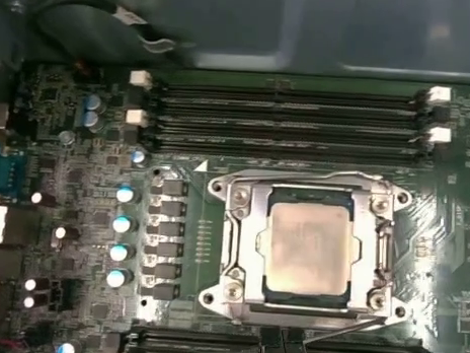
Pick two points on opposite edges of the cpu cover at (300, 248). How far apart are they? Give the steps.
Real size ≈ 8.2 cm
Edge pixels: (223, 245), (392, 252)
Size in pixels = √((392 − 223)² + (252 − 245)²) = 169 px
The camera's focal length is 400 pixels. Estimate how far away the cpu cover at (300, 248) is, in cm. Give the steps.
Distance from the camera = focal length × real size / size in pixels = 400 × 8.2 / 169 = 19.4 cm
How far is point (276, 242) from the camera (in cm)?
19.4
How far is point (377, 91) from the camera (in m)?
0.209
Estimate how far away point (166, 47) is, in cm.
19.6
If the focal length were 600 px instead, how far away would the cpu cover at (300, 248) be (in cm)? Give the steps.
Distance from the camera = focal length × real size / size in pixels = 600 × 8.2 / 169 = 29.1 cm
